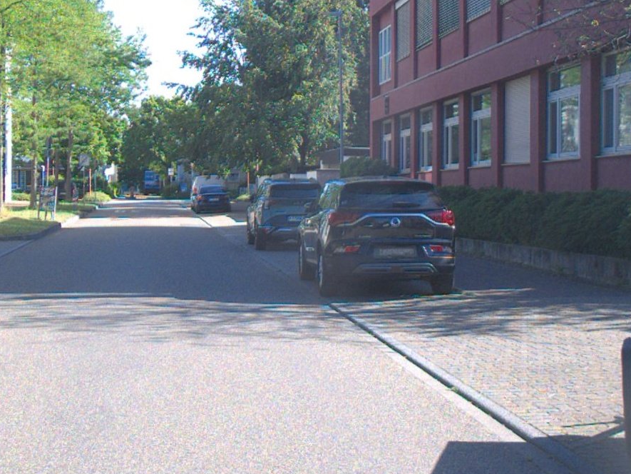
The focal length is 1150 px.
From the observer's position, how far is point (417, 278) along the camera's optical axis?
53.7ft

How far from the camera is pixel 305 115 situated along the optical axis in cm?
6227

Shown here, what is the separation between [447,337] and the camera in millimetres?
11997

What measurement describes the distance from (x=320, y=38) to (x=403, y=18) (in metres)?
15.6

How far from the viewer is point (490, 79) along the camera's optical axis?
28.5m

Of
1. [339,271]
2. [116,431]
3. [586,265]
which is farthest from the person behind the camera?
[586,265]

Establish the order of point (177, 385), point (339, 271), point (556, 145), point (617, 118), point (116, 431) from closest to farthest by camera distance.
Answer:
point (116, 431), point (177, 385), point (339, 271), point (617, 118), point (556, 145)

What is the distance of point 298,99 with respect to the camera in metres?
53.2

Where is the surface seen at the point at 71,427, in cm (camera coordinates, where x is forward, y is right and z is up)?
(714, -152, -114)

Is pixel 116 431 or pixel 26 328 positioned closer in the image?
pixel 116 431

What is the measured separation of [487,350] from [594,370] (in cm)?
141

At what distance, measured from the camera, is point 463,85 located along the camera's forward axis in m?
30.9

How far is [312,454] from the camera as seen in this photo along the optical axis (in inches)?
263

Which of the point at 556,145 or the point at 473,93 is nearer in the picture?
the point at 556,145

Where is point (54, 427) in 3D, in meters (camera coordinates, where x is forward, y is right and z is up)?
(7.22, -1.65, -1.16)

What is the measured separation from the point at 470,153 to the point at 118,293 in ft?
57.3

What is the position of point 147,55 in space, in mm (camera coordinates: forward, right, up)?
(76660, -11298, 11666)

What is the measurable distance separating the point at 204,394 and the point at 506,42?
20175 mm

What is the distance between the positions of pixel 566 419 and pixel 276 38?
4845 centimetres

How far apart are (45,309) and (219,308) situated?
7.12ft

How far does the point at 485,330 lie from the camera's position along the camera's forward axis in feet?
40.9

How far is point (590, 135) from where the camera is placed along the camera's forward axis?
2282 cm

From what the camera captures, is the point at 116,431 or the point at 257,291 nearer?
the point at 116,431
